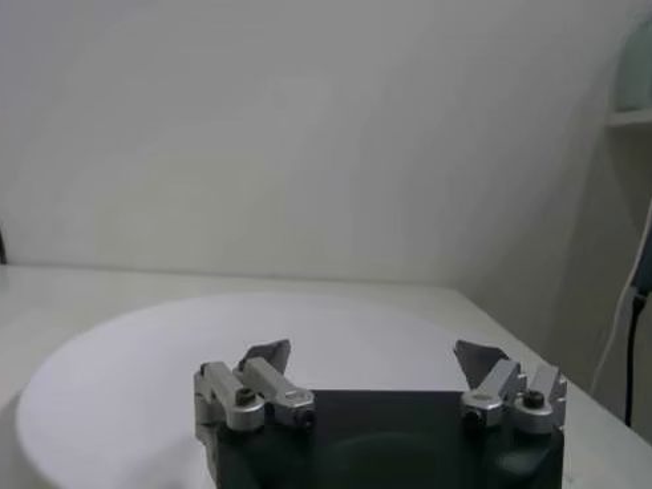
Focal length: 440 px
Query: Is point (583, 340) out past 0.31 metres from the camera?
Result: yep
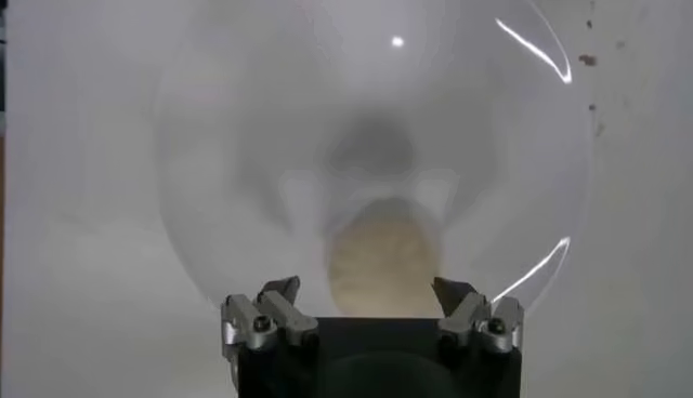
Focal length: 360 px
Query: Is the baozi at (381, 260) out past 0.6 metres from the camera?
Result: nope
